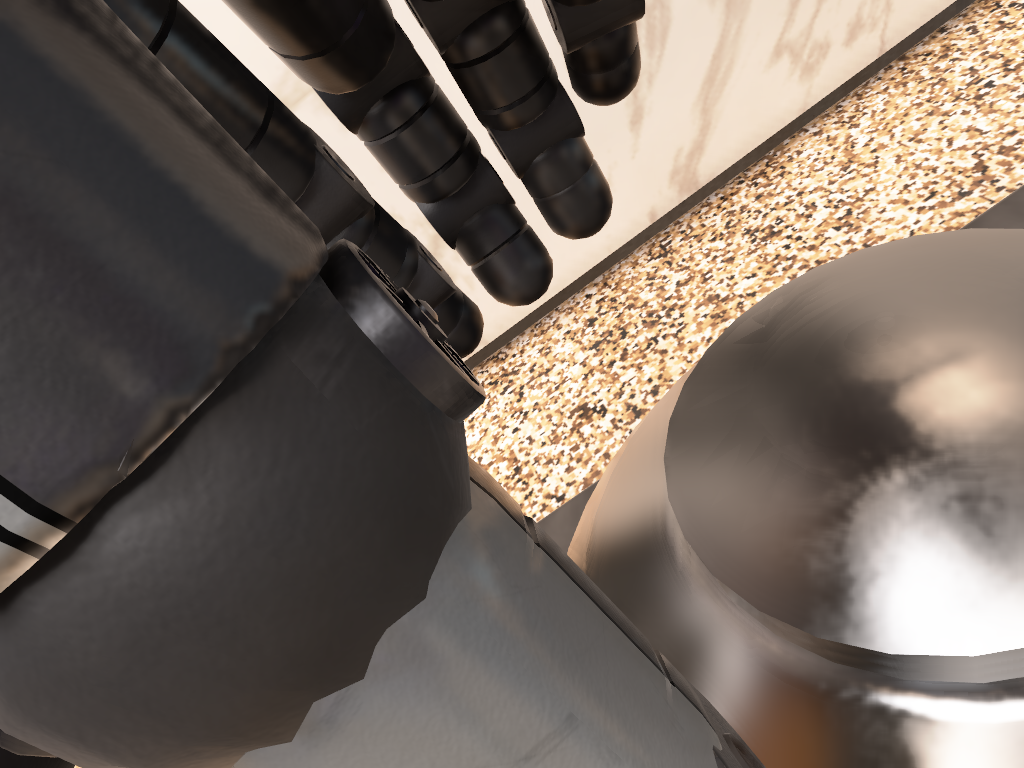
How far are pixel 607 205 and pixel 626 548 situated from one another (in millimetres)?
125

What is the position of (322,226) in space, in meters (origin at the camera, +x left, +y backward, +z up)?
(0.047, -0.181, 0.039)

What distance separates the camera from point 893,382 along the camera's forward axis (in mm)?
102

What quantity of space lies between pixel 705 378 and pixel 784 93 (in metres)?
0.595

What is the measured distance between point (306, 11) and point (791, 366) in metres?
0.130

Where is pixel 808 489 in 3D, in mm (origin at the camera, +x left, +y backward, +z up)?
(-42, -103, -15)

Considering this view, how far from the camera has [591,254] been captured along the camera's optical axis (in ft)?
2.193

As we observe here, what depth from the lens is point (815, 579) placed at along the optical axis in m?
0.100

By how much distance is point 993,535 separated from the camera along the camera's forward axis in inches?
3.50

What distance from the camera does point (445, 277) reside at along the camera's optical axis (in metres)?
0.221

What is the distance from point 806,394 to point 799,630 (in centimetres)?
3.4

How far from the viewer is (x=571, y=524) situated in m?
0.509

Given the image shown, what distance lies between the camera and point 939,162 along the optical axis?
0.553 metres

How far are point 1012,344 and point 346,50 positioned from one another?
0.156m

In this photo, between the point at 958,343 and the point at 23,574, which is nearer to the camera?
the point at 23,574

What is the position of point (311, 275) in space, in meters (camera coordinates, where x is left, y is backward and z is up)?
(0.013, -0.048, 0.007)

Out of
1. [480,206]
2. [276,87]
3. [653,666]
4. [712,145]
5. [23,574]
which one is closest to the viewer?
[23,574]

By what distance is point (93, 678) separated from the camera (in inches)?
1.57

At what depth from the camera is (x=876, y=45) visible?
0.636 m

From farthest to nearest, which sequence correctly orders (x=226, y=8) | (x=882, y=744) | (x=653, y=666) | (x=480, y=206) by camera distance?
(x=226, y=8) → (x=480, y=206) → (x=882, y=744) → (x=653, y=666)

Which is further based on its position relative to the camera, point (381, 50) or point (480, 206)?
point (480, 206)

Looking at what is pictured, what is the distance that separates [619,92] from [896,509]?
154mm

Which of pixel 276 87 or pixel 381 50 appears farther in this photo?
pixel 276 87
